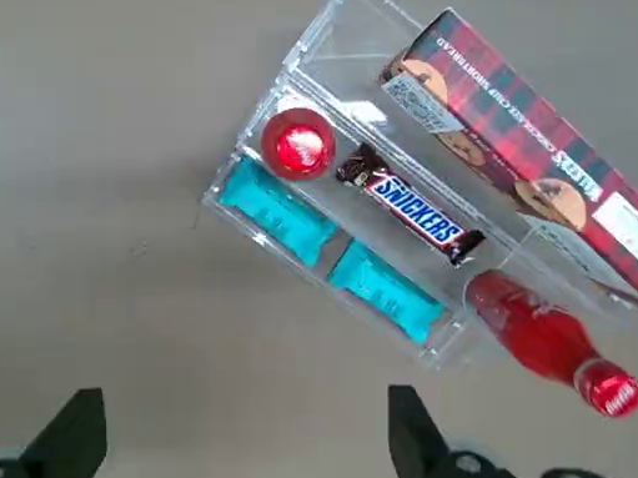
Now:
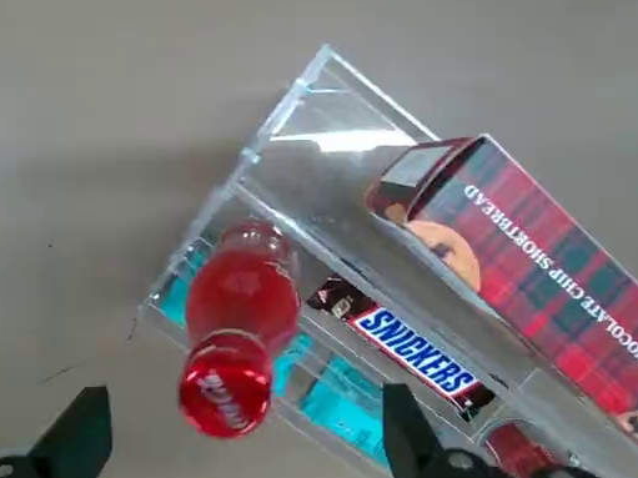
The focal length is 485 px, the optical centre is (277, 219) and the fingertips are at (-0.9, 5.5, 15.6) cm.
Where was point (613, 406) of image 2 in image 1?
[531, 176]
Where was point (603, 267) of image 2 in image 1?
[521, 88]
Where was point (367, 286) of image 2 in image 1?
[379, 149]
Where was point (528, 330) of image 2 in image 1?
[476, 127]
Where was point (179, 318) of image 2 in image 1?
[233, 202]
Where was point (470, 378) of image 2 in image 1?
[456, 230]
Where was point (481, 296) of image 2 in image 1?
[447, 107]
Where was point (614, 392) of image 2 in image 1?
[531, 168]
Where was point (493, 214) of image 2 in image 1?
[454, 55]
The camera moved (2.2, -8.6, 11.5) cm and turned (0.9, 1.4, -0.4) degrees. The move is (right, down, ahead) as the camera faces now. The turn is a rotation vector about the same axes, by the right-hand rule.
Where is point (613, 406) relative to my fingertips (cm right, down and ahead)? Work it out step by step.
Match in image 1: (531, 176)
Lens distortion: small
With the camera's turn undone = (531, 176) rotated by (-0.9, -1.4, 0.4) degrees = (516, 186)
Parallax in y = 186 − 406 = -220 px
Pixels from centre = 186 − 219 = -33 px
Depth = (focal length × move down − pixels from centre × move ahead) / parallax = (485 × (-8.6) − (-33) × 11.5) / (-220) = (-4171 − (-379.5)) / (-220) = -3791.5 / (-220) = 17.2 cm
Right of the camera ≈ 12.1 cm
Down from the camera ≈ 6.7 cm
From the fingertips = (right, down, depth) − fingertips = (12.1, 6.7, 17.2) − (-0.9, 5.5, 15.6) = (13.0, 1.2, 1.6) cm
Is that point where the fingertips would close? no
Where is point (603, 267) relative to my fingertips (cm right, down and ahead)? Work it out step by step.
Match in image 1: (521, 88)
Lens distortion: small
With the camera's turn undone = (521, 88) rotated by (-0.9, -1.4, 0.4) degrees = (506, 99)
Parallax in y = 99 − 267 = -168 px
Pixels from centre = 99 − 219 = -120 px
Depth = (focal length × move down − pixels from centre × move ahead) / parallax = (485 × (-8.6) − (-120) × 11.5) / (-168) = (-4171 − (-1380)) / (-168) = -2791 / (-168) = 16.6 cm
Right of the camera ≈ 11.3 cm
Down from the camera ≈ 1.7 cm
From the fingertips = (right, down, depth) − fingertips = (11.3, 1.7, 16.6) − (-0.9, 5.5, 15.6) = (12.2, -3.8, 1.0) cm
Is that point where the fingertips would close? no
